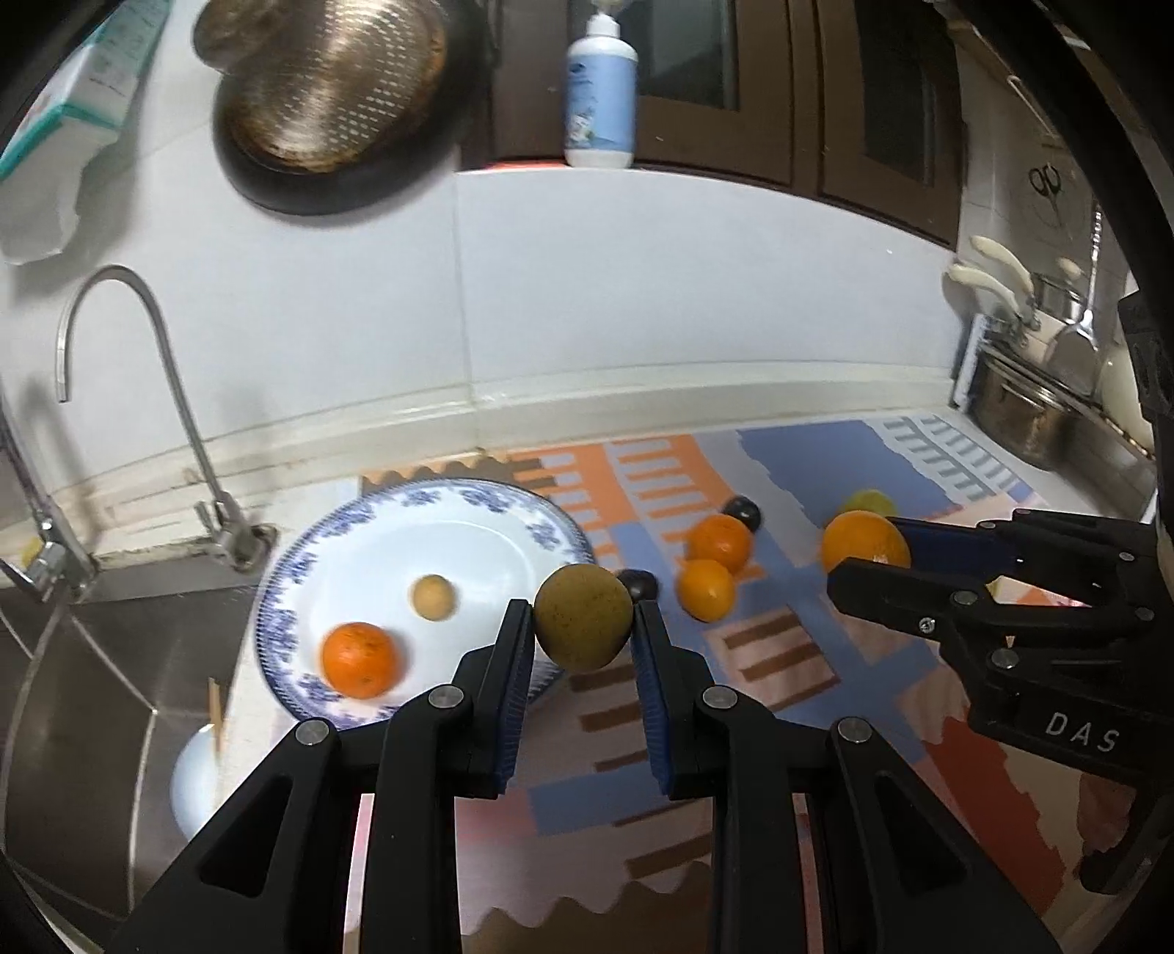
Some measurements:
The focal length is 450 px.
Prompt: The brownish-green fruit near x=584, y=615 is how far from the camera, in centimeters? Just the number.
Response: 11

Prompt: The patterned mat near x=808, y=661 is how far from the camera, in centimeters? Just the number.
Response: 22

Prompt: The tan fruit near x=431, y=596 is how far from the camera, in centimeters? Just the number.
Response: 23

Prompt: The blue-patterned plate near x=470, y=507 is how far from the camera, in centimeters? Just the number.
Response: 32

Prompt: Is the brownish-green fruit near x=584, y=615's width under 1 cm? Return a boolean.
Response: False

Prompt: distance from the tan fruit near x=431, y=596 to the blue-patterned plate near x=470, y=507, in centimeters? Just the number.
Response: 10

